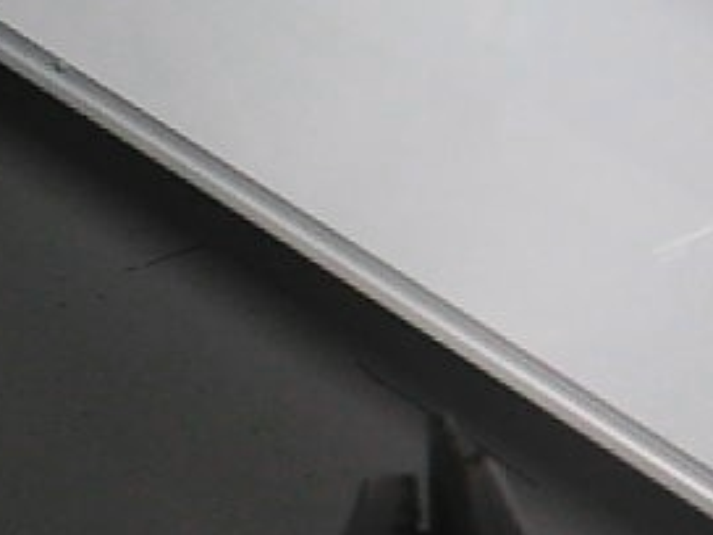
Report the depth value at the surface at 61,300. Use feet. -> approx. 4.2 feet
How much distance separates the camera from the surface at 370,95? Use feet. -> approx. 1.6 feet
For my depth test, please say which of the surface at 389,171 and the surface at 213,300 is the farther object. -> the surface at 213,300
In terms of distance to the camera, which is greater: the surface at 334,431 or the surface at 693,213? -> the surface at 334,431
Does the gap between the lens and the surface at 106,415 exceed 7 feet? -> no
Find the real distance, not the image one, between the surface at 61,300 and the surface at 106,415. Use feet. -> approx. 0.4 feet
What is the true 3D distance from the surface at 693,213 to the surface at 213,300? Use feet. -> approx. 2.9 feet
